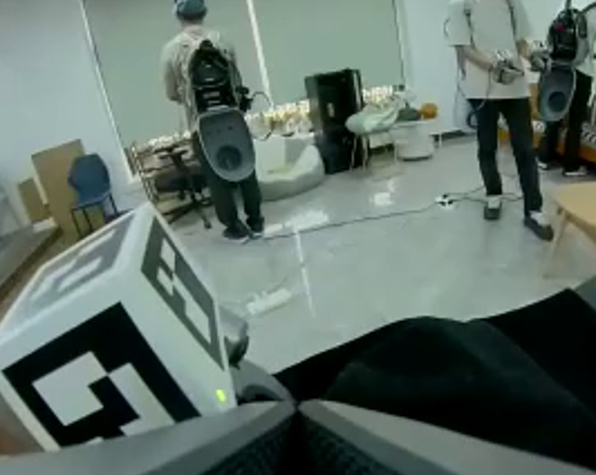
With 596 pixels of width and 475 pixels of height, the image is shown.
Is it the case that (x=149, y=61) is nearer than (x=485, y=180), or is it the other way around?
(x=485, y=180)

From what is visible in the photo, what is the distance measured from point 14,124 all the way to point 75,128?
2.351ft

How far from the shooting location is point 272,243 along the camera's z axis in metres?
2.41

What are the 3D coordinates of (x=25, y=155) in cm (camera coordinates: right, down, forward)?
(-305.5, -91.7, 312.8)

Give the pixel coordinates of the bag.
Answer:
(523, 379)

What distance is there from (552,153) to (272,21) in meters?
3.23

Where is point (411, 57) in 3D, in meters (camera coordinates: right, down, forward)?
(1.401, -2.239, 3.768)

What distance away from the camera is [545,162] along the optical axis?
8.926 ft

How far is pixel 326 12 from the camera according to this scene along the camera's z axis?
348.7 cm

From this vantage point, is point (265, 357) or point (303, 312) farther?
point (303, 312)

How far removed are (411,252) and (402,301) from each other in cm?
46.9

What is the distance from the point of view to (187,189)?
3.03m

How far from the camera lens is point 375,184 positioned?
121.84 inches

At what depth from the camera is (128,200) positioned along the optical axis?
144.04 inches

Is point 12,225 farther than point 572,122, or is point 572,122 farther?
point 12,225

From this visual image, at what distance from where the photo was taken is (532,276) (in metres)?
1.50

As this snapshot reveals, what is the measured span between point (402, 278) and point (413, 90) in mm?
3162

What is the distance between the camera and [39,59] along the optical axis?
2.83m
